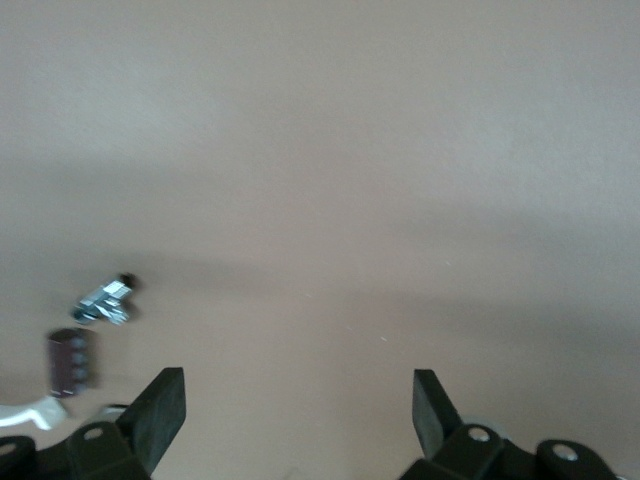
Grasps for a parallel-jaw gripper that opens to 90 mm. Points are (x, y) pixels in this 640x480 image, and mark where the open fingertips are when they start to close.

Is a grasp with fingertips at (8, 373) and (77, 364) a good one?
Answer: No

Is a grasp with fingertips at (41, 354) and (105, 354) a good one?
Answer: Yes

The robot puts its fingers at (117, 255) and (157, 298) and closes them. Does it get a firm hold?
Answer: No

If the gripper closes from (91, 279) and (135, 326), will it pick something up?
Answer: Yes

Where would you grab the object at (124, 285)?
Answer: [[93, 279], [132, 327]]

